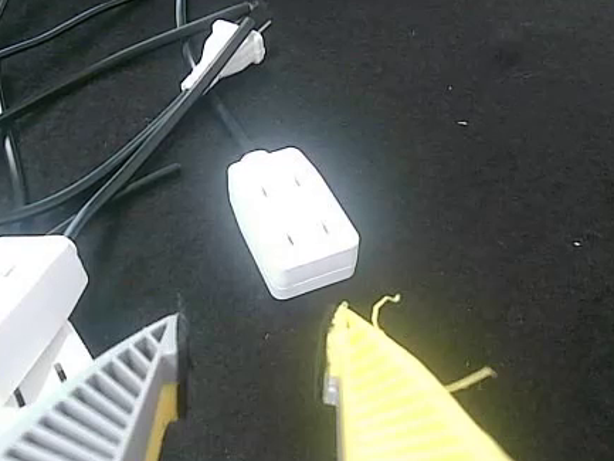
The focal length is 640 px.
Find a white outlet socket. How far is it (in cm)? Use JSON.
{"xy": [294, 221], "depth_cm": 20.5}
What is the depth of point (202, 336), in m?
0.205
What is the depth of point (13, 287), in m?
0.172
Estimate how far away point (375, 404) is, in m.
0.105
